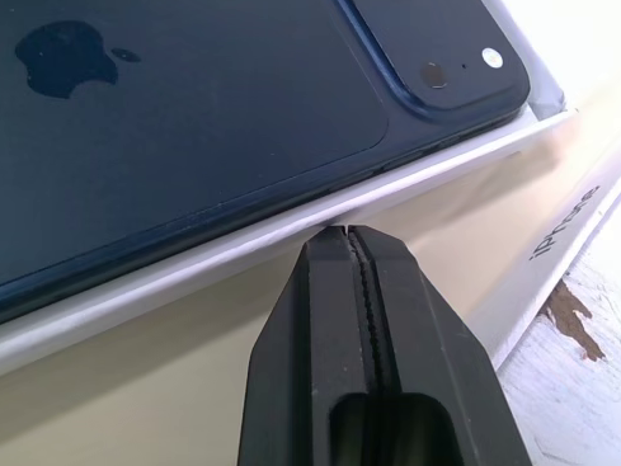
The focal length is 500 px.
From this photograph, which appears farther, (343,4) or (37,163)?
(343,4)

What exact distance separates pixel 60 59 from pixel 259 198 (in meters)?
0.043

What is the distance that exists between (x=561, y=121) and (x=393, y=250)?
8.5 cm

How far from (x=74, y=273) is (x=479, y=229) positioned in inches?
4.02

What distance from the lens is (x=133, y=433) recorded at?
94mm

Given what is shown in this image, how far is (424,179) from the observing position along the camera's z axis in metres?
0.109

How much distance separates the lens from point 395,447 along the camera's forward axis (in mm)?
62

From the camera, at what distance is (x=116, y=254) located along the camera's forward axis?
0.077 metres

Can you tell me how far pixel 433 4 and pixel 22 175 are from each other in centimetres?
10.1

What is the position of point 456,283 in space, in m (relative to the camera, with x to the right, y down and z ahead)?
(0.036, 0.013, 0.126)

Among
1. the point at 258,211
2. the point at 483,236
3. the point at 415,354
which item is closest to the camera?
the point at 415,354

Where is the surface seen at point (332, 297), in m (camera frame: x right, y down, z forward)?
(0.003, 0.009, 0.070)

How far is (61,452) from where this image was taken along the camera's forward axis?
0.088m

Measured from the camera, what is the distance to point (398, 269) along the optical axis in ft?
0.252

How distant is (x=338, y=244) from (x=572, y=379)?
7.5 cm

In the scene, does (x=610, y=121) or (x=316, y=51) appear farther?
(x=610, y=121)

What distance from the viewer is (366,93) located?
10.6 centimetres

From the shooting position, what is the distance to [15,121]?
79mm

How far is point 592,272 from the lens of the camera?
0.455ft

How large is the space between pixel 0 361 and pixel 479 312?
99mm

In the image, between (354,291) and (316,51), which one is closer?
(354,291)

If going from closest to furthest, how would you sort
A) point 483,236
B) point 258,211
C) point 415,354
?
point 415,354
point 258,211
point 483,236

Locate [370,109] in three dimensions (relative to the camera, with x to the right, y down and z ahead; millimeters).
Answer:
(13, -26, 105)
